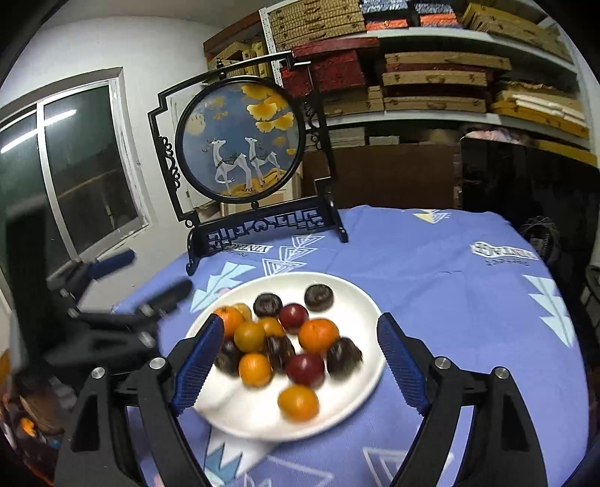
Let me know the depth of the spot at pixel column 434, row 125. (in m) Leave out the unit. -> 0.883
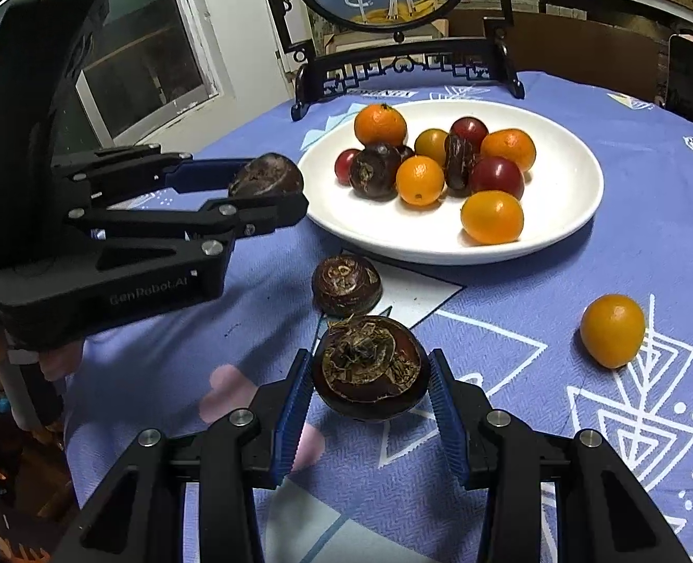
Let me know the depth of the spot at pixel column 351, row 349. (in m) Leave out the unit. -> 0.104
